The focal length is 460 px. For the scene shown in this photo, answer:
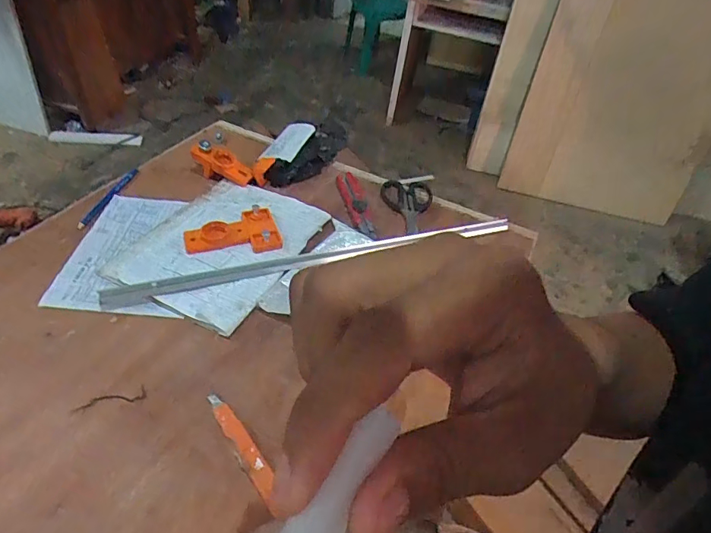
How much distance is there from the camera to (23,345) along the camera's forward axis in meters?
0.474

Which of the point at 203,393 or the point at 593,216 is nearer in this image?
the point at 203,393

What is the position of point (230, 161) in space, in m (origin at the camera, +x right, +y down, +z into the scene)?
(-0.187, -0.157, 0.693)

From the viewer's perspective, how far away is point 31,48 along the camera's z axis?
6.356 ft

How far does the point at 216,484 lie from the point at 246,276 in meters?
0.238

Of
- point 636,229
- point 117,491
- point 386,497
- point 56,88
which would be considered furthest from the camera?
point 636,229

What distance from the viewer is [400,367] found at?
113mm

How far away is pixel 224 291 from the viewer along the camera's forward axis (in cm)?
53.6

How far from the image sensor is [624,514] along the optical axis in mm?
318

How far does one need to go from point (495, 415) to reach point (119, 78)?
104.67 inches

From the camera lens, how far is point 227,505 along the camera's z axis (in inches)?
15.15

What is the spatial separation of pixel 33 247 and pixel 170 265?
178 millimetres

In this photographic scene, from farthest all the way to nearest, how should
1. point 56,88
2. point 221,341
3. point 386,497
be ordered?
point 56,88 → point 221,341 → point 386,497

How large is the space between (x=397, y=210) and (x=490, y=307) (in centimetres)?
58.0

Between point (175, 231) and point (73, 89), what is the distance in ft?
6.309

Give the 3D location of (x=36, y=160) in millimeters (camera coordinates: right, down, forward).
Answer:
(-1304, -434, 1898)

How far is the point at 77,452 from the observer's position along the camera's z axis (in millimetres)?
402

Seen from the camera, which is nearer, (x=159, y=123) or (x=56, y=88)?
(x=56, y=88)

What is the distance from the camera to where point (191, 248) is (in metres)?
0.577

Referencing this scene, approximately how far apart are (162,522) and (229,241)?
324 mm

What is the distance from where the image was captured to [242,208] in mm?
634

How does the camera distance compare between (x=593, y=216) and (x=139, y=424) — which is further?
(x=593, y=216)

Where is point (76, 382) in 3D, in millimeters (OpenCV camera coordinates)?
(-270, 112, 449)
